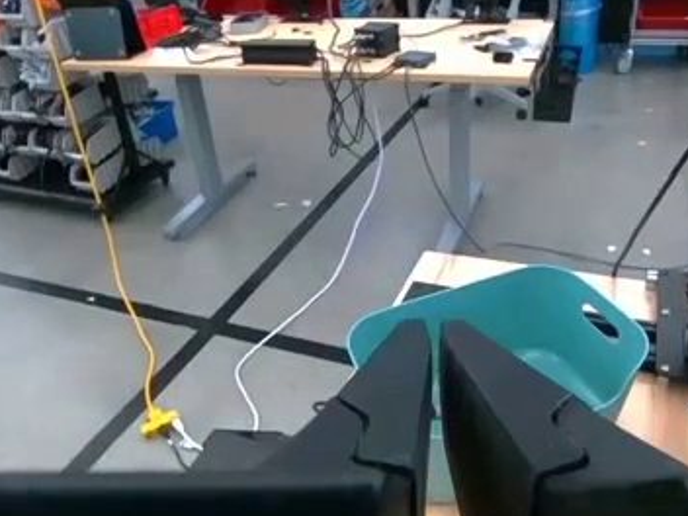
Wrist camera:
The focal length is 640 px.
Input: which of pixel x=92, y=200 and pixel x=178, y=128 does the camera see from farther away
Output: Pixel x=178, y=128.
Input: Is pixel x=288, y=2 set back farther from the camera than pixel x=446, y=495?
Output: Yes.
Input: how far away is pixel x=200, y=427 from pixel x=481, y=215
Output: 1.54 m.
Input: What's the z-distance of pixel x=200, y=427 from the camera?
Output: 1.90 m.
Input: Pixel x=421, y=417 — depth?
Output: 0.07 m.
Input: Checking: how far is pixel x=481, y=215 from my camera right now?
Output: 2.81 m.
